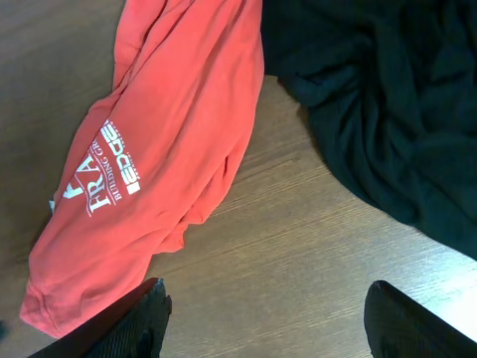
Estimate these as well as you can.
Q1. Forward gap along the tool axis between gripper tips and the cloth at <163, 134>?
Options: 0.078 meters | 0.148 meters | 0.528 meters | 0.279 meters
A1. 0.279 meters

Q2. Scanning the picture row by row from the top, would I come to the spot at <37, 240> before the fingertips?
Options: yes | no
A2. yes

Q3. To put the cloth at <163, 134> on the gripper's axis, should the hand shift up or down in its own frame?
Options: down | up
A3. down

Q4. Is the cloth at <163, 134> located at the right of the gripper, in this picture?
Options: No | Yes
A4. No

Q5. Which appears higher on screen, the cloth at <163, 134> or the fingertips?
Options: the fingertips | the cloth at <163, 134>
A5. the cloth at <163, 134>

